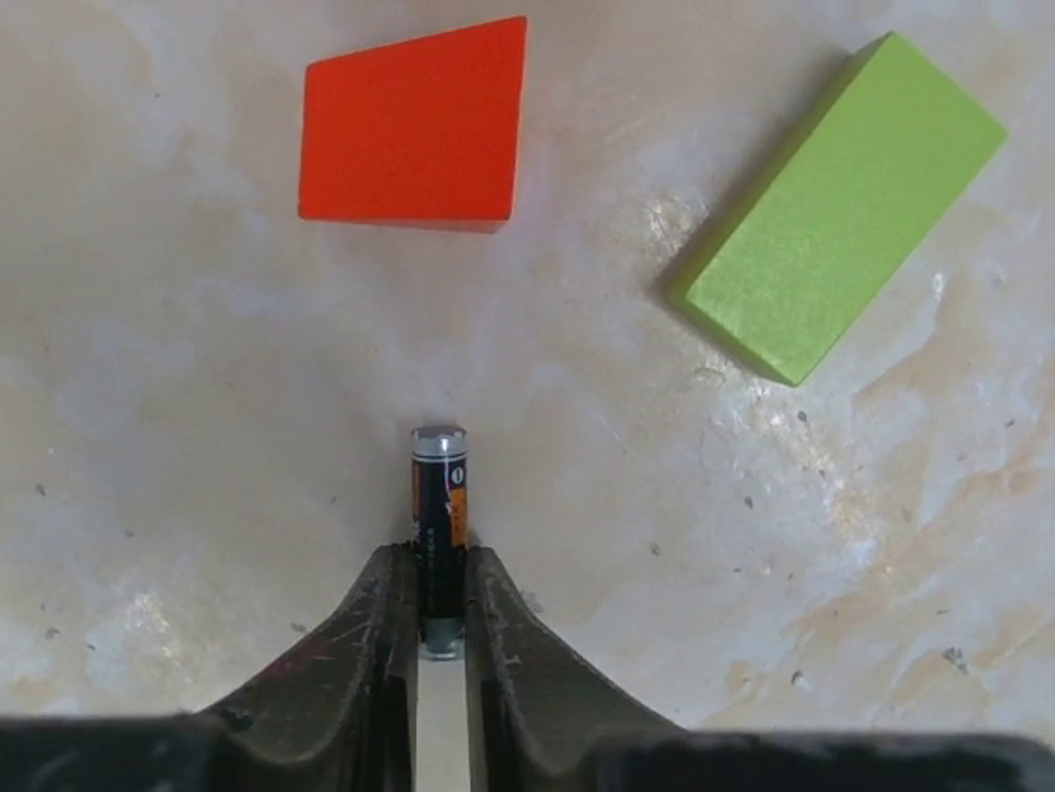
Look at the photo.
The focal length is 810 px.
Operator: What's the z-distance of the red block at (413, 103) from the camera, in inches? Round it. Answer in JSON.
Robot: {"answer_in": 5}
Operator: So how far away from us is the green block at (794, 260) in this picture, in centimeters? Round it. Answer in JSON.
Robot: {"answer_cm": 13}
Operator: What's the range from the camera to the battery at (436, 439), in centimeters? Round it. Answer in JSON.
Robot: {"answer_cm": 14}
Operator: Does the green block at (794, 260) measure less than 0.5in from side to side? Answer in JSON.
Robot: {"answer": false}
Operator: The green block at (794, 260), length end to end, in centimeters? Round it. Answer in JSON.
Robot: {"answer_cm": 5}
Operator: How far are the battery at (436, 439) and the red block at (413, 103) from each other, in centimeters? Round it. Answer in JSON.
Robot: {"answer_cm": 5}
